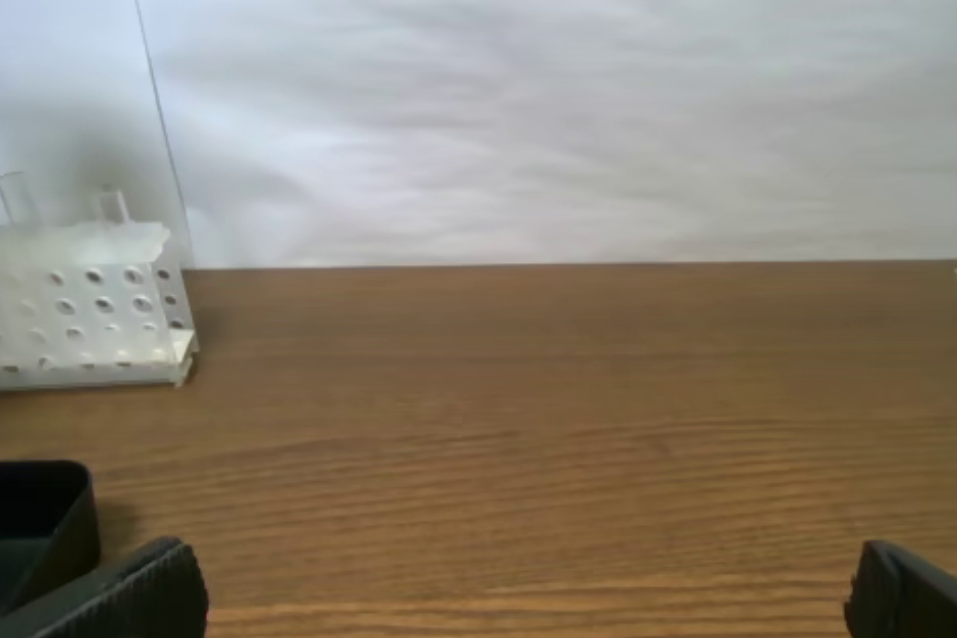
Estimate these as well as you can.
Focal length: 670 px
Prompt: Suppose a half-photo thumbnail must include the part of the rack at <39, 307>. Which half, left or right, should it show?
Response: Left.

Prompt: Pulling the rack at <39, 307> to centre it in the picture: is the trailing edge its left or right side?
Response: Left.

